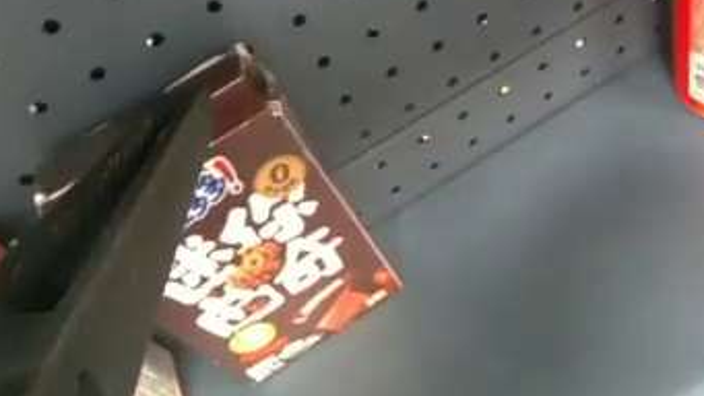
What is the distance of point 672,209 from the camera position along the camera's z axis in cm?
33.0

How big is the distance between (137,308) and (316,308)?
0.828 ft

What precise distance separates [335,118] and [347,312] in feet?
0.331

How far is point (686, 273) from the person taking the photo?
31.0cm

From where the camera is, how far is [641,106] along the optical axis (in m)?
0.370

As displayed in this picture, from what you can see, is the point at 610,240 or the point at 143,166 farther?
the point at 610,240

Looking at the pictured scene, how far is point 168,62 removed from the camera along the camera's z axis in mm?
279

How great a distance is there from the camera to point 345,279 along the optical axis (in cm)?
33.9

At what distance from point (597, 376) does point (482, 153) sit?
140mm

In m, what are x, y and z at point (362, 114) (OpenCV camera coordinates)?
(0.006, -0.042, 0.337)

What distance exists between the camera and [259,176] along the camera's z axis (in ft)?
0.887

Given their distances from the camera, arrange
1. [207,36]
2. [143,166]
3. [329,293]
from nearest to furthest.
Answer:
[143,166] < [207,36] < [329,293]

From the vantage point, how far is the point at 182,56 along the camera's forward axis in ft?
0.915

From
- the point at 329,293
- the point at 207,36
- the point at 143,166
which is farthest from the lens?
the point at 329,293

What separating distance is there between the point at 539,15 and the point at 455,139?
0.265ft

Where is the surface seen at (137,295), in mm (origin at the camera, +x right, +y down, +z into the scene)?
(-28, 13, 96)

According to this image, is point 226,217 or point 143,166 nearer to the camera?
point 143,166

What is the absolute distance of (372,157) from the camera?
360 millimetres

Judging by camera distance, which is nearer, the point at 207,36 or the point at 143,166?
the point at 143,166

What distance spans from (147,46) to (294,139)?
0.068 metres

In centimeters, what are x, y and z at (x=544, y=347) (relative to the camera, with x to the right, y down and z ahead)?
(9.1, 7.0, 31.8)

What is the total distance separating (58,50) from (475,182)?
8.78 inches

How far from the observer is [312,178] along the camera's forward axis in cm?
28.3
